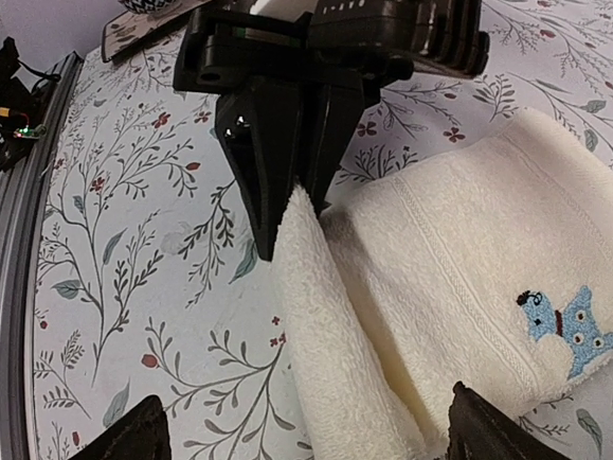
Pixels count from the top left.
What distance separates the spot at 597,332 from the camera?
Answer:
~11.1 centimeters.
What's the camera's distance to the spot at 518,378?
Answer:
~11.1 centimeters.
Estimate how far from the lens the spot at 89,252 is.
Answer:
~22.2 centimeters.
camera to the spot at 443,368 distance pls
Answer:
~11.9 centimeters.
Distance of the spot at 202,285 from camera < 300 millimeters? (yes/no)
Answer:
Yes.
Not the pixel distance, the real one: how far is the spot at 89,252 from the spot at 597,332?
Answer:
~29.5 centimeters.
